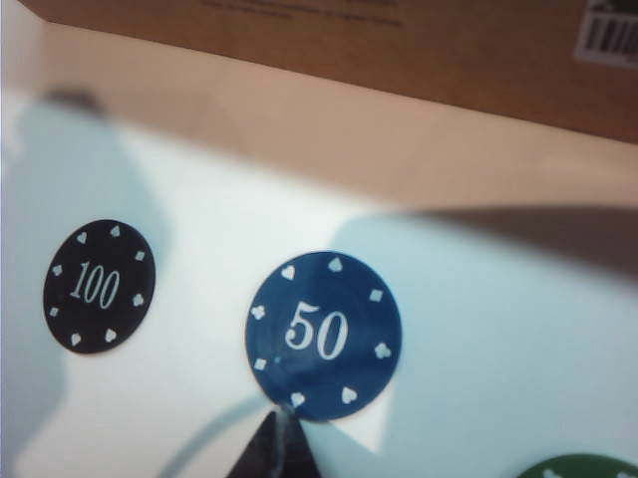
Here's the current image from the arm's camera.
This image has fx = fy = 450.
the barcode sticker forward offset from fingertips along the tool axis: 0.6 inches
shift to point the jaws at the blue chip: 0.3 inches right / 0.3 inches up
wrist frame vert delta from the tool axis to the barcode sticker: 2.8 inches up
